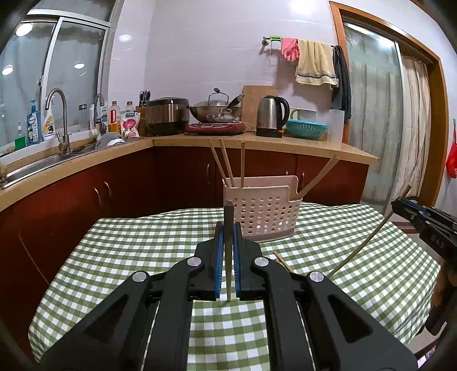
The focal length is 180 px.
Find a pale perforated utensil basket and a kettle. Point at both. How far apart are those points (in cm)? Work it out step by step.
Pale perforated utensil basket: pixel (265, 214), depth ~ 38.6 cm
Kettle: pixel (272, 120), depth ~ 88.9 cm
Difference across the image ~ 43.9 cm
Depth difference = 88.9 - 38.6 = 50.3 cm
Total distance = sqrt(difference across the image**2 + depth difference**2) = sqrt(43.9**2 + 50.3**2) = 66.8 cm
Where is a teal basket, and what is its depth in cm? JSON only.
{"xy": [299, 129], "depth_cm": 95.2}
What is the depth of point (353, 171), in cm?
66.6
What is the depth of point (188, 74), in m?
1.251
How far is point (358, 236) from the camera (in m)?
0.399
